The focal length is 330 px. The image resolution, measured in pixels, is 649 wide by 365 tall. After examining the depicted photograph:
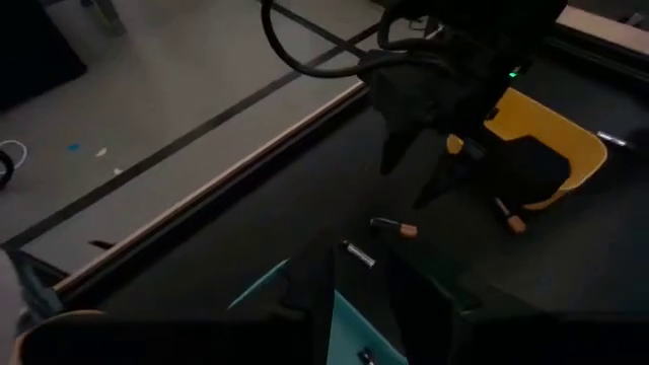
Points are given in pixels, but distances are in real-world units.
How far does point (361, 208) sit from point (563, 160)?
0.206 meters

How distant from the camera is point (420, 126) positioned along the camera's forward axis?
21.4 centimetres

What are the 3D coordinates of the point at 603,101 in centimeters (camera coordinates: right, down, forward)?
(40.8, -12.3, 47.8)

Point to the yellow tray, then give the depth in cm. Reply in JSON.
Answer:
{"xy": [554, 129], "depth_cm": 39.8}

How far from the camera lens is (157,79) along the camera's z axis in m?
1.918

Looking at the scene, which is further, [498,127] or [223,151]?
[223,151]

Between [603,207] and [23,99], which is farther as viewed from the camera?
[23,99]

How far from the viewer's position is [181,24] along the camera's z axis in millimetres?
2283

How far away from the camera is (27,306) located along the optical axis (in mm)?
304

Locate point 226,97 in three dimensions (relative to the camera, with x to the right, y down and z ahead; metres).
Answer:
(-0.550, -0.483, 1.805)

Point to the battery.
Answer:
[365,356]

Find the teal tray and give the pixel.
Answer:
(259, 289)

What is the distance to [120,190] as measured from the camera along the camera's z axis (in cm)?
143.7

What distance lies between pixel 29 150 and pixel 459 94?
2.070 m

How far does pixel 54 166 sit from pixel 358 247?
5.782 ft

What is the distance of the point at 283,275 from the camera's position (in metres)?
0.072

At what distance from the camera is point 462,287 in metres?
0.066

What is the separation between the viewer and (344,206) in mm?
390

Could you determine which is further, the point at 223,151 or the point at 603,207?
the point at 223,151

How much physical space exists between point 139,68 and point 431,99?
7.408ft
